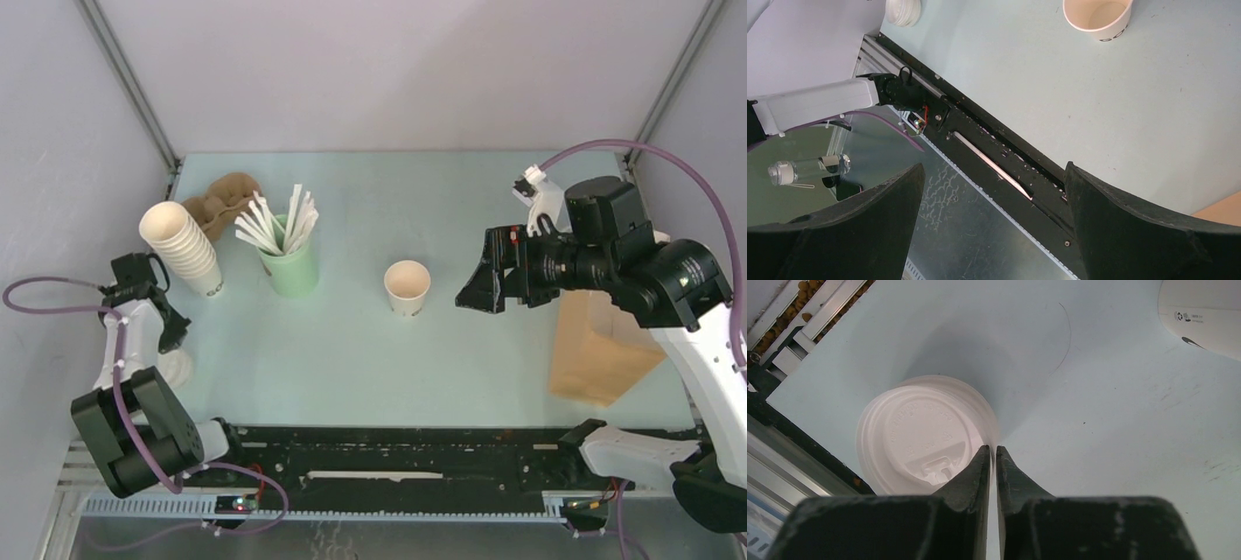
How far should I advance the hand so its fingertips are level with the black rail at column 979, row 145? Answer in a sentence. For the fingertips to be even with the black rail at column 979, row 145, the arm must advance 26.4 cm.
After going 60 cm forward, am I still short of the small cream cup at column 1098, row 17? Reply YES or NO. NO.
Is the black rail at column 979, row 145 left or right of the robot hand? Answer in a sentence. The black rail at column 979, row 145 lies to the gripper's left.
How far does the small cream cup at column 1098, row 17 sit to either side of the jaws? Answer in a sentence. Lining my fingers up with the small cream cup at column 1098, row 17 takes a sideways move of 17.2 cm to the right.
